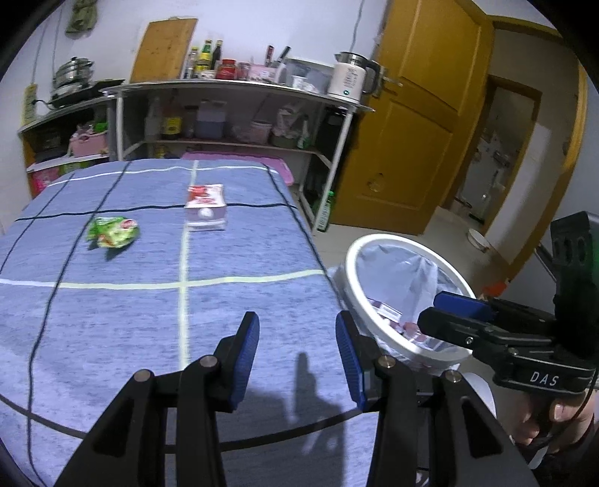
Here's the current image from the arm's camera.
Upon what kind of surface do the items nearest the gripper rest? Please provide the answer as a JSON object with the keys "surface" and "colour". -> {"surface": "cloth-covered table", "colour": "blue"}
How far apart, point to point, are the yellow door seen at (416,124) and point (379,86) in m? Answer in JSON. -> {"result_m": 0.319}
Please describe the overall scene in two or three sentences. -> The scene is a domestic room in which a table with a patterned cloth holds a small carton and a crumpled wrapper, and a white bin with a liner stands to its right. Behind the table, shelves carry bottles, containers, a wooden board and a kettle, and an open wooden door leads to another area. Black gripper parts occupy the foreground, and part of a person's hand is visible at the right edge.
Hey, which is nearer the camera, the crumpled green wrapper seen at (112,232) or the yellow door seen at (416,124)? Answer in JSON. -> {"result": "crumpled green wrapper"}
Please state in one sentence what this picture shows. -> The picture shows black gripper jaws in front of a cloth-covered table bearing a crumpled wrapper and a small carton, with a lined waste bin beside it.
